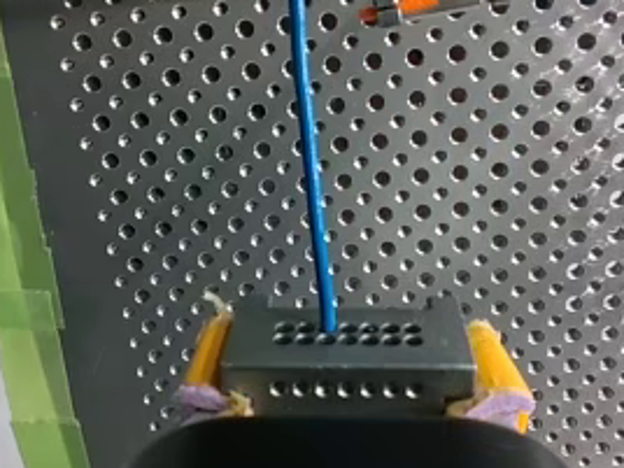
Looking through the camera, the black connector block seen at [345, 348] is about 12 centimetres away.
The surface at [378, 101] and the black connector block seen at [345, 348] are 25 centimetres apart.
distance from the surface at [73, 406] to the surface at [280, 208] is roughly 19 centimetres
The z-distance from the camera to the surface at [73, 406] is 43 centimetres.
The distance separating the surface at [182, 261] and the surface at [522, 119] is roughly 19 centimetres.
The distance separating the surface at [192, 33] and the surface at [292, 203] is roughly 10 centimetres.
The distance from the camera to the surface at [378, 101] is 35 centimetres.
